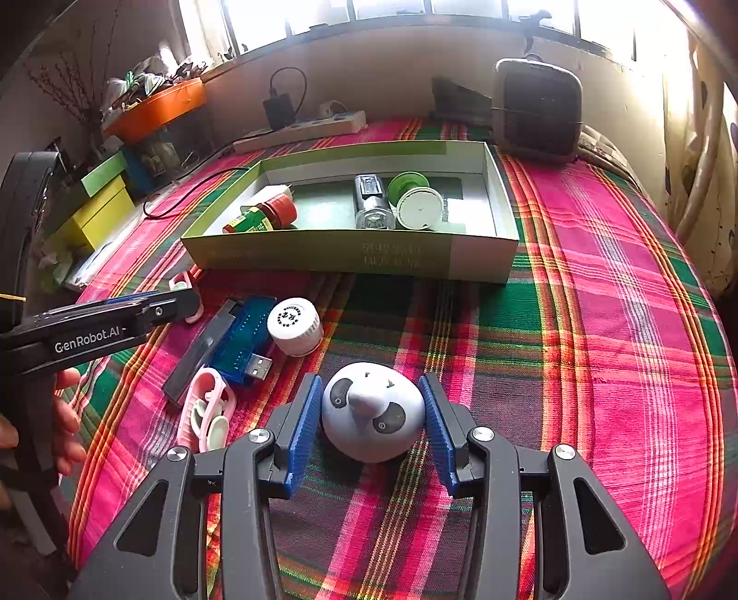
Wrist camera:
How far back from the lens is the black speaker, in cm? Round it. Answer "absent" if you can't see it.
Maybe 22cm.
At which pixel can you see a white cap, and how far away, in cm? Answer "absent" if you can't see it.
(295, 326), 14cm
Is the white panda-faced dome nearer than 4cm to the camera or not? Answer "absent" if you can't see it.
no
